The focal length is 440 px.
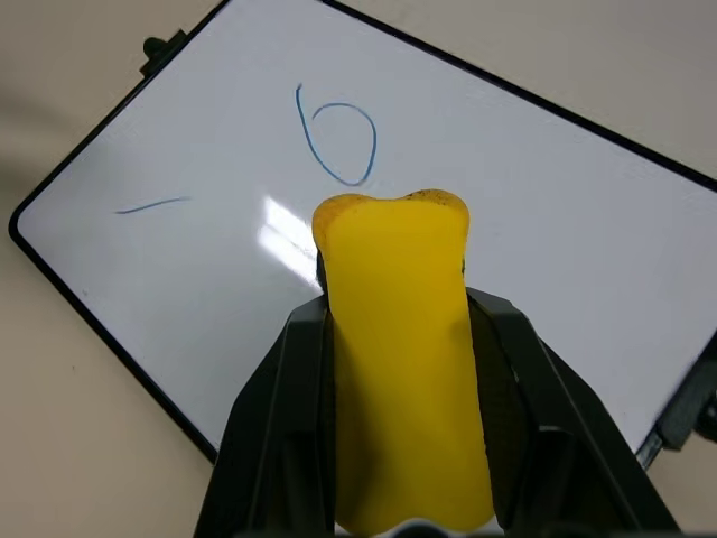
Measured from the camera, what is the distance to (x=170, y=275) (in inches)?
7.86

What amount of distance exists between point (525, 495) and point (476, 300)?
0.037 m

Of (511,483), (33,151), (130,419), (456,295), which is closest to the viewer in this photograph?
(511,483)

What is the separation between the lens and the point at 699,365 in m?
0.153

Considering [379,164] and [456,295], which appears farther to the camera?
[379,164]

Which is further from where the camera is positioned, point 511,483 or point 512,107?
point 512,107

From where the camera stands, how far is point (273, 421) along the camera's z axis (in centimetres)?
6.2

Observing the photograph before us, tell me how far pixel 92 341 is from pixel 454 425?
18.0 cm

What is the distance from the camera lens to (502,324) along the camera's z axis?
7.9 cm

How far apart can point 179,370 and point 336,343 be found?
0.408 feet

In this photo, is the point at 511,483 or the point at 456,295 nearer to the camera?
the point at 511,483

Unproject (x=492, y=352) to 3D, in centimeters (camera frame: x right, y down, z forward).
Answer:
(2.4, 1.5, 7.7)

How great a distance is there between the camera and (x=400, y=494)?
0.261 feet

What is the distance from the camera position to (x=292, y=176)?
0.204 meters

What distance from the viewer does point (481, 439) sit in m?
0.083

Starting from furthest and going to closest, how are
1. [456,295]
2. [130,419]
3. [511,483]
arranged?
[130,419] > [456,295] > [511,483]

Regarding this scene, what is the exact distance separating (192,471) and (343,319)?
12.8 centimetres

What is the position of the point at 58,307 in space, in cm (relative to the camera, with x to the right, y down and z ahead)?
(-13.8, 1.8, 20.6)

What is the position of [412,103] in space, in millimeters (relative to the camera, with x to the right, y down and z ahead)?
(28, -77, 205)

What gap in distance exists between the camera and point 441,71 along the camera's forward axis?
0.209m

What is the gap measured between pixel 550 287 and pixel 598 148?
66 millimetres

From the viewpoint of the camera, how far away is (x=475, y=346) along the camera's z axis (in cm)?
8.6

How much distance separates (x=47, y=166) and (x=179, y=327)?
0.127 metres
